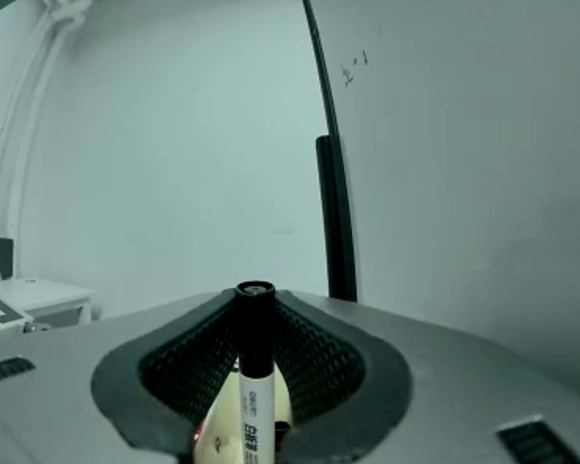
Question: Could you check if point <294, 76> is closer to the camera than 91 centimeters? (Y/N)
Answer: N.

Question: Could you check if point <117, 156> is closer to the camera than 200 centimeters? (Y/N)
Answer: Y.

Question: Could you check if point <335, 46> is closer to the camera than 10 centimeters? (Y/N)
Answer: N.

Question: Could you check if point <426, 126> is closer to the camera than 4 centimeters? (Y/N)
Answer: N.

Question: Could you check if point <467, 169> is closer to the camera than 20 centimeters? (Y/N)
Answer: Y.

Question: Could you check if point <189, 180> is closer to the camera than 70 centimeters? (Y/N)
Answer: N.

